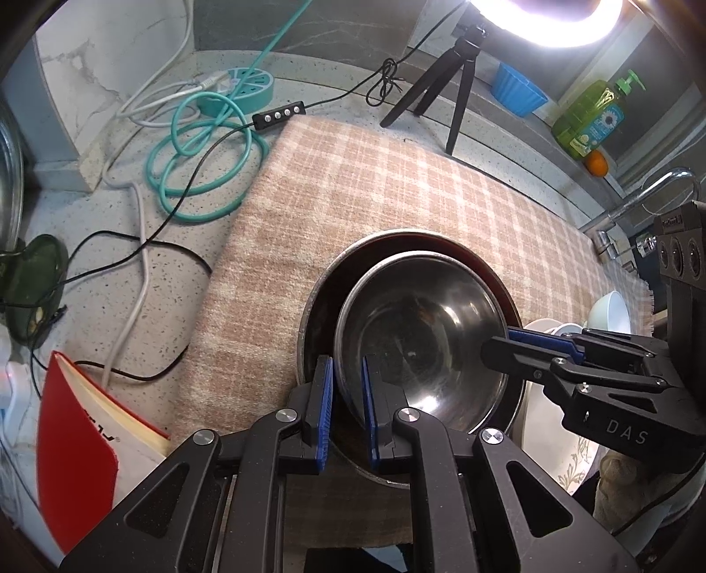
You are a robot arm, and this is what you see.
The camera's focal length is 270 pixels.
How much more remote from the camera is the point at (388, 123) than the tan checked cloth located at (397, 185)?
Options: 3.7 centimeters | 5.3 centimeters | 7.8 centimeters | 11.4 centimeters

7.8 centimeters

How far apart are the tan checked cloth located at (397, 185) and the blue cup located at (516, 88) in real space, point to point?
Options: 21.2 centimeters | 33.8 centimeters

33.8 centimeters

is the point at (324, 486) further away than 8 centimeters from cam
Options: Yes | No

Yes

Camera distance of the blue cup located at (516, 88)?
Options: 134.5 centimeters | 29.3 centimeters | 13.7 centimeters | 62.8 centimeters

29.3 centimeters

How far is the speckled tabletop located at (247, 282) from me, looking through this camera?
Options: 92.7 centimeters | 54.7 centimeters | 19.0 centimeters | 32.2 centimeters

19.0 centimeters

